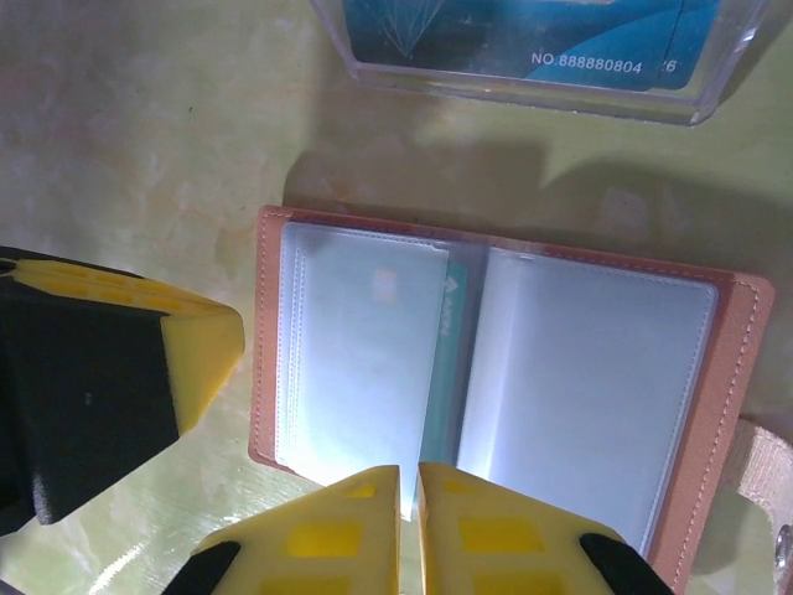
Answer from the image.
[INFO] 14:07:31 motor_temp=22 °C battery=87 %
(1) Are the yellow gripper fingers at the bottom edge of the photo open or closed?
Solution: The gripper fingers are closed or very nearly closed.
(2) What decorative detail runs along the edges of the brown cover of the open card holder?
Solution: A line of stitching
(3) Is the gripper currently to the right of the blue card at x=521, y=37, so that it must move left?
Solution: no
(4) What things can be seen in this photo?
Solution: In view are an open brown card holder with clear sleeves and a card inside, a clear plastic box with blue cards, yellow gripper fingers, a black and yellow object at the left, and a beige strap-like item at the right, all on a mottled surface.
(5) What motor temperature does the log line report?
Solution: The log line reports a motor temperature of 22 °C.
